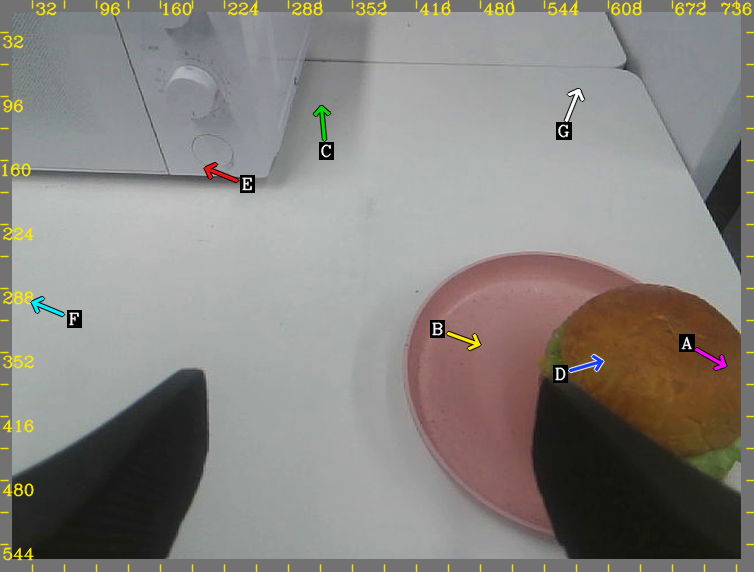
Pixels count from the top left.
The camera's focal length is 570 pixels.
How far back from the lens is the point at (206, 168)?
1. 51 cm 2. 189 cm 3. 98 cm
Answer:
1. 51 cm
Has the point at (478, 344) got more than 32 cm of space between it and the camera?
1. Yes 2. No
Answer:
1. Yes
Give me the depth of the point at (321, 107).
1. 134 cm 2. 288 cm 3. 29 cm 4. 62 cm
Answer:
4. 62 cm
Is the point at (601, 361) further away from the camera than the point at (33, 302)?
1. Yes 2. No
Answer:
2. No
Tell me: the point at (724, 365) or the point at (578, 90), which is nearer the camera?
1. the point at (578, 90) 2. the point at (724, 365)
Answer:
2. the point at (724, 365)
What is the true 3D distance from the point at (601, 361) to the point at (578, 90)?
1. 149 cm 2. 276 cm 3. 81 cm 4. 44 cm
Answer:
4. 44 cm
